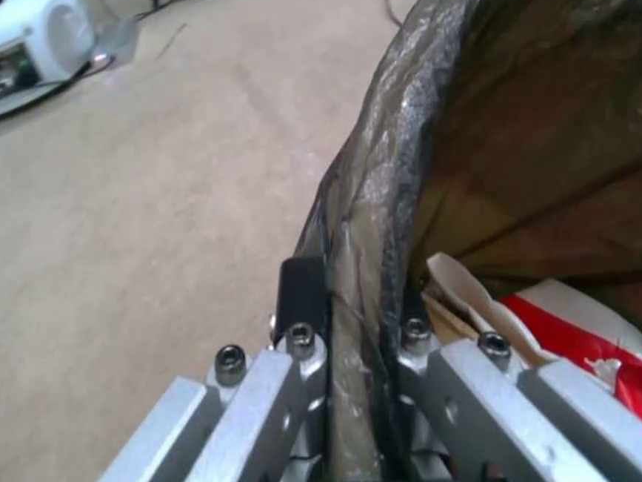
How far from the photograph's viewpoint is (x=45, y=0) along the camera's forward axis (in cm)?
111.8

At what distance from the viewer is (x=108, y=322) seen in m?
0.685

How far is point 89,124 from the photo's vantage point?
3.548ft

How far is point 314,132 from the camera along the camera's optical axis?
0.926 m

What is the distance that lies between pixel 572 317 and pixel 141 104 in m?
1.189

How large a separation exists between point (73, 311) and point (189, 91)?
613 mm

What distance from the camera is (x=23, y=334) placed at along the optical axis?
692 mm

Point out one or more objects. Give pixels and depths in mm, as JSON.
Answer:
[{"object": "cups", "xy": [582, 328], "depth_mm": 218}]

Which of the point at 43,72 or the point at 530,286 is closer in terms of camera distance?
the point at 530,286

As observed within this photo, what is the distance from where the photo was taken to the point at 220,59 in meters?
1.196

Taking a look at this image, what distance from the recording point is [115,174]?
931 mm

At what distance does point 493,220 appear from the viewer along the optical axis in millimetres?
229

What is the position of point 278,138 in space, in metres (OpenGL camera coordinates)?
(-0.110, 0.199, -0.932)

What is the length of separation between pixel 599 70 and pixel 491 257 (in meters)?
0.102

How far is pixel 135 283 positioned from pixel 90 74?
0.862 meters

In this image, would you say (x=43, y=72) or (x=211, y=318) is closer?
(x=211, y=318)

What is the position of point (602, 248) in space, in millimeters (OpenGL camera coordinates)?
(166, -3, -219)

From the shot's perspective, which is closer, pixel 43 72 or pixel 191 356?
pixel 191 356
